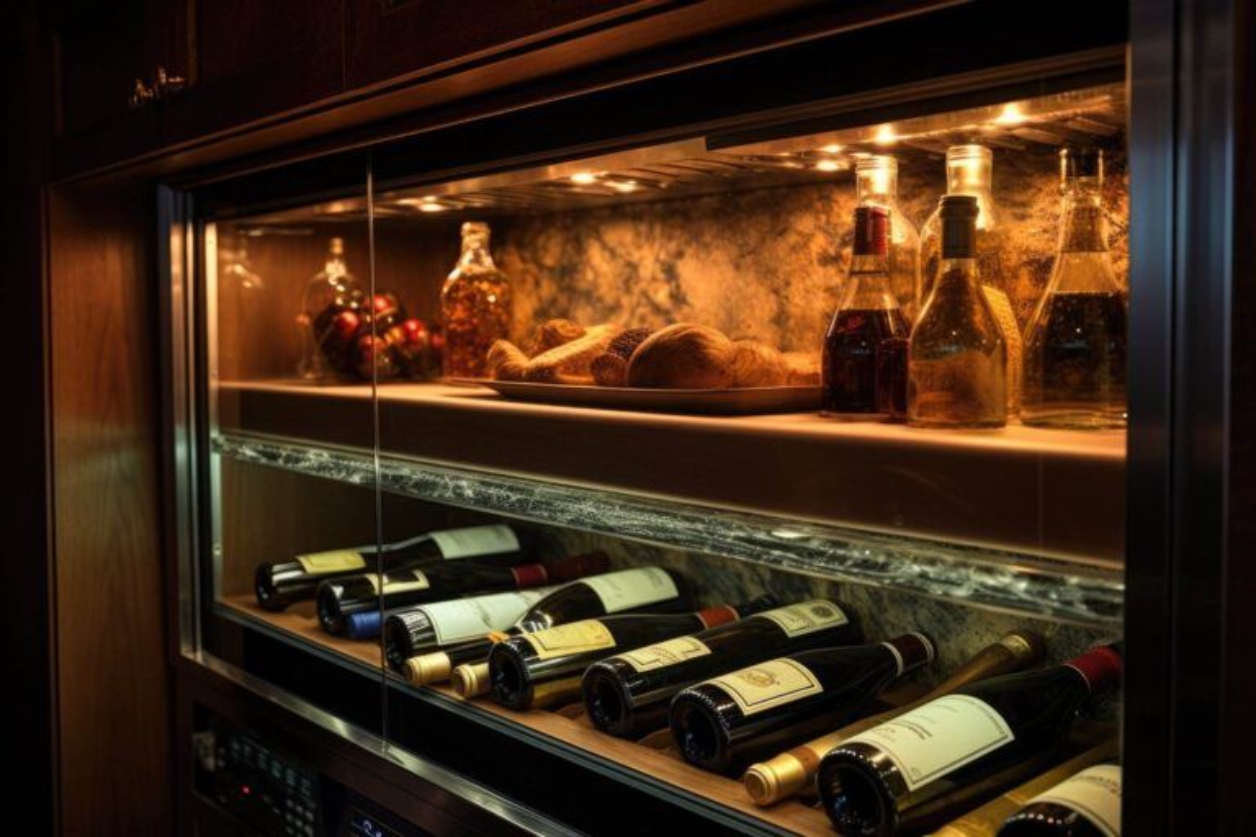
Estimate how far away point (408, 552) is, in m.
1.432
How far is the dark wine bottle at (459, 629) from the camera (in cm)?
126.6
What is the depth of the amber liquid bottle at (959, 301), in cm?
82.7
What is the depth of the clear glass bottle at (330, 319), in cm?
151.8
